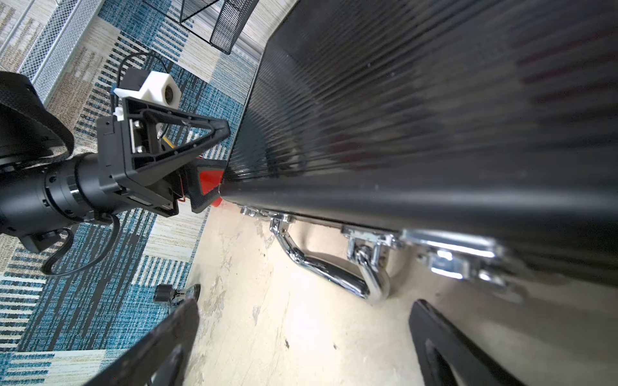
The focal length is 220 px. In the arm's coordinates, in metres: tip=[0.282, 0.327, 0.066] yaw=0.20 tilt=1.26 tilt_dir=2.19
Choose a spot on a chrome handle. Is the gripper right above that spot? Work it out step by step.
Chrome handle: at (333, 277)
Spot straight below the gripper: (383, 323)
Gap right in the picture ≈ -0.025 m
Gap up in the picture ≈ 0.027 m
Picture right, in the arm's axes = (cos(yaw), sin(yaw)) = (cos(0.20), sin(0.20)) = (0.980, 0.199)
Picture up, in the arm's axes = (-sin(yaw), cos(yaw)) = (-0.199, 0.980)
Move = gap right × picture right + gap up × picture up = -0.025 × (0.980, 0.199) + 0.027 × (-0.199, 0.980) = (-0.030, 0.021) m
New position = tip + move = (0.282, 0.327) + (-0.030, 0.021) = (0.252, 0.348) m
Length of the move = √((-0.030)² + 0.021²) = 0.037 m
Lined up (within 0.02 m)? 0.037 ≥ 0.02, so no
